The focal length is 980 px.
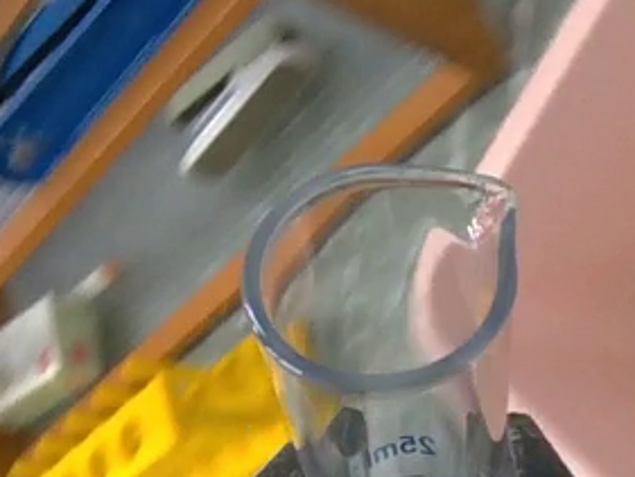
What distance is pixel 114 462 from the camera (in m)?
0.533

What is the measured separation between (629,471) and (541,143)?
106 millimetres

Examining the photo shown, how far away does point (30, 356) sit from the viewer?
26.96 inches

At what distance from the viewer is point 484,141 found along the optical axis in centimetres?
50.6

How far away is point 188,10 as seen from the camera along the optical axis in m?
0.430

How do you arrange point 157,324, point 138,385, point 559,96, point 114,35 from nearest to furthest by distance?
point 559,96, point 114,35, point 138,385, point 157,324

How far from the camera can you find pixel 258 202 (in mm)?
626

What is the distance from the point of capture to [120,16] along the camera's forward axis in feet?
1.422

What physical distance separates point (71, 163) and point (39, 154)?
1.7cm

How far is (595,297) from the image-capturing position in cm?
36.0

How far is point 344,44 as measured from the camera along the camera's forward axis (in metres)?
0.593

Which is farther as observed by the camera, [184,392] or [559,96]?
[184,392]

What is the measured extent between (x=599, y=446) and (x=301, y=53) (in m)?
0.340

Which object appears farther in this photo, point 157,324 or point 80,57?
point 157,324

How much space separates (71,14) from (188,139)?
0.556ft

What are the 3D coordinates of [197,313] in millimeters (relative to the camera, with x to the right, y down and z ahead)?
(-71, 47, 619)

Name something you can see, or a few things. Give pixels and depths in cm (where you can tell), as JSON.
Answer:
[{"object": "yellow rack", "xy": [102, 464], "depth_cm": 55.1}, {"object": "clear graduated cylinder", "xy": [396, 387]}]

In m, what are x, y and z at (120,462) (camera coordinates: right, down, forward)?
(-0.102, 0.118, 0.529)
